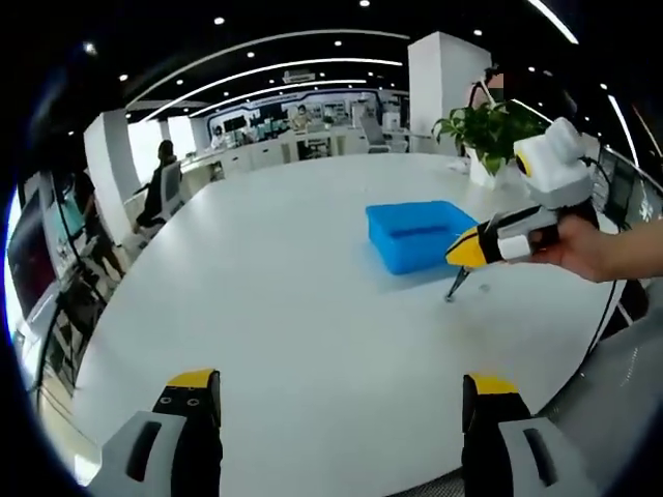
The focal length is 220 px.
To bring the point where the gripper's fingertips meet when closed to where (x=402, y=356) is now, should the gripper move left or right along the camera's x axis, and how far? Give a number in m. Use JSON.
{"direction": "right", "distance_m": 0.057}

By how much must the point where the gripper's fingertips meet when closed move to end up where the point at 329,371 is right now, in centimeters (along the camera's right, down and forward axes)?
(-1.7, 4.3, 8.3)

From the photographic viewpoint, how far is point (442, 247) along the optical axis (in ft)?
0.926

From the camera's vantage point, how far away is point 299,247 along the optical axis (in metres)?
0.367

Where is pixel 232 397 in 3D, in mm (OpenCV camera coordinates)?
(-112, 131, 173)

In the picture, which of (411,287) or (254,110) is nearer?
(411,287)

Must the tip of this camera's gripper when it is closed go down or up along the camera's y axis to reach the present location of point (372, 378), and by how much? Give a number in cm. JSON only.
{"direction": "down", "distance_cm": 4.7}

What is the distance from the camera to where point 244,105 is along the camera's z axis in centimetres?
400.8

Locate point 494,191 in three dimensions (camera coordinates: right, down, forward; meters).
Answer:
(0.528, -0.271, 0.591)

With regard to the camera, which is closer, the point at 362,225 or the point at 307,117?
the point at 362,225

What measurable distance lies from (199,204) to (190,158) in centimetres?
447.2

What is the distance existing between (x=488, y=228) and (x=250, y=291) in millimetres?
312

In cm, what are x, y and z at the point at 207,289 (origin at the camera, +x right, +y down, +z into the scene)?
(-21.6, 3.3, 29.9)

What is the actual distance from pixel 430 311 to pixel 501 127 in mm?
612

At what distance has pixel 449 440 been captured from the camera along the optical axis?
128mm

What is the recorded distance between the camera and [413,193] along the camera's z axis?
54.4cm

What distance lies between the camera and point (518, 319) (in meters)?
0.214

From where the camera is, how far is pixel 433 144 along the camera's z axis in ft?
8.266

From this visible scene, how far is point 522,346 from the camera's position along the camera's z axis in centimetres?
18.3

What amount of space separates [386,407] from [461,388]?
0.249 feet

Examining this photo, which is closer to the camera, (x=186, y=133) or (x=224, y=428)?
(x=224, y=428)

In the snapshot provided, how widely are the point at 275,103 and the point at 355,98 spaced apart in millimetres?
1978

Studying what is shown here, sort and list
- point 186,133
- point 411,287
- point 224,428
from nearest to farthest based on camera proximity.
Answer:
1. point 224,428
2. point 411,287
3. point 186,133

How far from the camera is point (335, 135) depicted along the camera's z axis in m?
2.442

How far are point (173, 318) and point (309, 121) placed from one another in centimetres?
545.4

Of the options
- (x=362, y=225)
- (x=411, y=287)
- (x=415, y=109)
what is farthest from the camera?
(x=415, y=109)

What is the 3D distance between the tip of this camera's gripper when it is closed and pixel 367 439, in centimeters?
9.1
